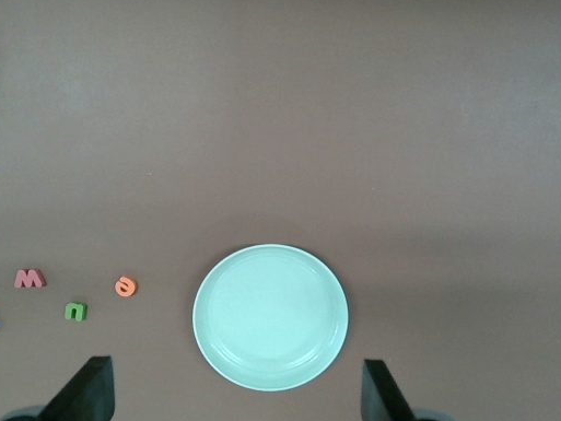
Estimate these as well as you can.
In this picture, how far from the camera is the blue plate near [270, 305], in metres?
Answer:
roughly 0.558 m
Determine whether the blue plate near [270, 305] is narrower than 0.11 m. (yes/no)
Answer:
no
